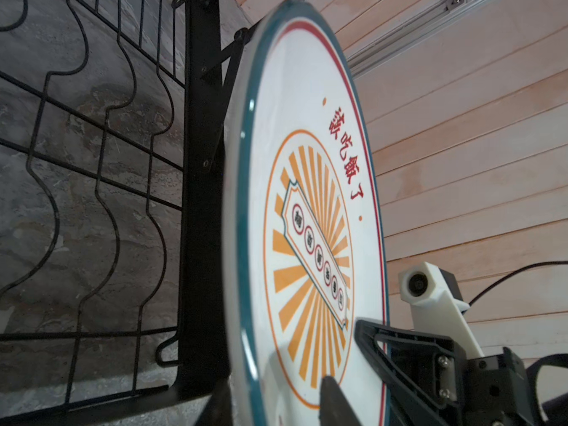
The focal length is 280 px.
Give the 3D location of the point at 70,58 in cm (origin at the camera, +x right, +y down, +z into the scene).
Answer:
(-16.1, -10.9, 21.6)

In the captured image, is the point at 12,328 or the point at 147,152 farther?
the point at 147,152

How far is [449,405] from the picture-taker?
170 mm

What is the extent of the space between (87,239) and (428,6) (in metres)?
0.761

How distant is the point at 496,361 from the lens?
185 mm

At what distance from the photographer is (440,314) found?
23.8 centimetres

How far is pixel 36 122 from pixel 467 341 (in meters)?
0.339

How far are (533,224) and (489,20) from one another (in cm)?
39.4

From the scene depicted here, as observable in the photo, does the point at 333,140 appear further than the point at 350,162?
No

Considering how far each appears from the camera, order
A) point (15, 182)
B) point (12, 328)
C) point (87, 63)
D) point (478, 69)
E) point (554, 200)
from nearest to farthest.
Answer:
point (12, 328) < point (15, 182) < point (87, 63) < point (554, 200) < point (478, 69)

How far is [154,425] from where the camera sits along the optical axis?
18.4 centimetres

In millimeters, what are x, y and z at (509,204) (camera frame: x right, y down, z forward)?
(421, -13, 547)

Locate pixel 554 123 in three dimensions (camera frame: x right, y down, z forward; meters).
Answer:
(0.484, -0.149, 0.536)

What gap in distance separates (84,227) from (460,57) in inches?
29.13

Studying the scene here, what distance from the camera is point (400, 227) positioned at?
0.631 meters

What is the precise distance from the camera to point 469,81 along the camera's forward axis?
24.21 inches

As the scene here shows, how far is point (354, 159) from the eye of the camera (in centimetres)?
21.5

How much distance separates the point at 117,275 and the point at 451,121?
66.9 cm

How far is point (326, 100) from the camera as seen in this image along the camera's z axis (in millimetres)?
174

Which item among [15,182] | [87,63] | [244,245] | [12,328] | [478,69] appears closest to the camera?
[244,245]

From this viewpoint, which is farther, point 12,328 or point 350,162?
point 350,162

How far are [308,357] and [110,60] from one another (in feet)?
0.892

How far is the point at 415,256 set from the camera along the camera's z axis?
1.994 feet
